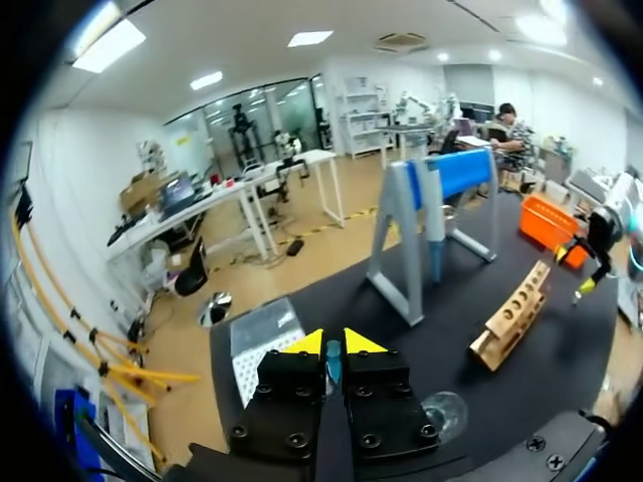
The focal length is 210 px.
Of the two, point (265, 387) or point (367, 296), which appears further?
point (367, 296)

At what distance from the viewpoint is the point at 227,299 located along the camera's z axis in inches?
61.72

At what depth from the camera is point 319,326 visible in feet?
1.317

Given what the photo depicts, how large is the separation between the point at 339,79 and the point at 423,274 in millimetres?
4692

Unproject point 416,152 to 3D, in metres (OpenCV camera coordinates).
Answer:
(1.880, -2.228, 4.143)

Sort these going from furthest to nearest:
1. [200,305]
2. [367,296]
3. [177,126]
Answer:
[177,126]
[200,305]
[367,296]

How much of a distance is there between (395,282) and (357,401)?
415 millimetres

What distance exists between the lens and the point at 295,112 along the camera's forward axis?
473.1cm

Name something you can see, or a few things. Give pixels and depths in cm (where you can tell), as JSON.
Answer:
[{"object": "tip box", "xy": [264, 339], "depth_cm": 32.7}, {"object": "blue-topped stand", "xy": [431, 196], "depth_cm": 26.2}, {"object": "wooden rack", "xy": [512, 315]}, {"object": "orange bin", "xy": [552, 217]}, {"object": "glass beaker", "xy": [442, 412]}]

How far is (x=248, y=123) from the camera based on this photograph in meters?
2.364

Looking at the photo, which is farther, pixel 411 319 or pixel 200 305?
pixel 200 305

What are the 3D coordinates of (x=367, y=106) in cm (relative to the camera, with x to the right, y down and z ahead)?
(78.4, -325.8, 395.6)

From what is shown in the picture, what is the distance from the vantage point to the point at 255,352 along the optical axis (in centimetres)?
30.1

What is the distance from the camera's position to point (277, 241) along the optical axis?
2.166 meters

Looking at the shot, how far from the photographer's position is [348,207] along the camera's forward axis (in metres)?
2.482

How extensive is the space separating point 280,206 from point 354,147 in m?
2.444

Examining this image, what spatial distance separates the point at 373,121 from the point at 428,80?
94.33 inches

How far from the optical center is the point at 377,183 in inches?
116.51
